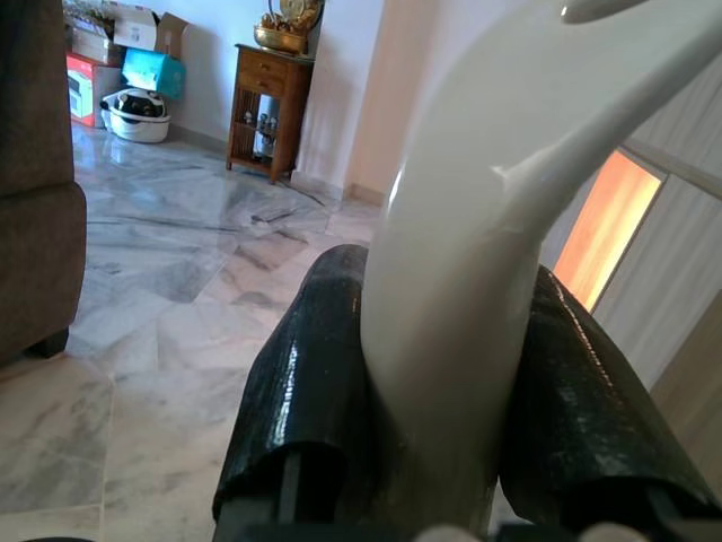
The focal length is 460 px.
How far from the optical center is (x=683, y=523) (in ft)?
0.22

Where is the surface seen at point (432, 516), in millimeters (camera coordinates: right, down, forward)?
(10, 36, 65)

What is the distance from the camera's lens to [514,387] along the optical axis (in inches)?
2.48

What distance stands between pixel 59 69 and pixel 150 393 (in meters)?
0.73

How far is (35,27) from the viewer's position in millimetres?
823

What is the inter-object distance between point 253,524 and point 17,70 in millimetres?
1027

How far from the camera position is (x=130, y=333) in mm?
1279

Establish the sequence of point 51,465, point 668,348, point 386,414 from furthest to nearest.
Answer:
point 51,465, point 668,348, point 386,414

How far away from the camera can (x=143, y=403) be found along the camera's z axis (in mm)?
1075

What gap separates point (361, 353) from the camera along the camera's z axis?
0.214 ft

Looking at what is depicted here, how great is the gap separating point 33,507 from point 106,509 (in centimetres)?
12.3

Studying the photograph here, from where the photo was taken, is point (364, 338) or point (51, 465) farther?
point (51, 465)

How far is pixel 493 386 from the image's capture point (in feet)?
0.20

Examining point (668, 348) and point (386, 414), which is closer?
point (386, 414)

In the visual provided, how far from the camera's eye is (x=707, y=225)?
2.358 ft

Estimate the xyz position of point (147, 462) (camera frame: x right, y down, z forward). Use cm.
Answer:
(-44.2, 40.9, 94.6)

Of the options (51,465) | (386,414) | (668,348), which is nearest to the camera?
(386,414)

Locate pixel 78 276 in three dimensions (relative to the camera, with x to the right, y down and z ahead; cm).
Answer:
(-64.9, 2.4, 105.0)

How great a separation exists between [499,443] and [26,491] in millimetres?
1089

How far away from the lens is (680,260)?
75.5 cm

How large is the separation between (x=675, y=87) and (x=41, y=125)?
1.06 metres

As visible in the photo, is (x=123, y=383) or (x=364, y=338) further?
(x=123, y=383)

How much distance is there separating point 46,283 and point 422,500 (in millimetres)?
1126
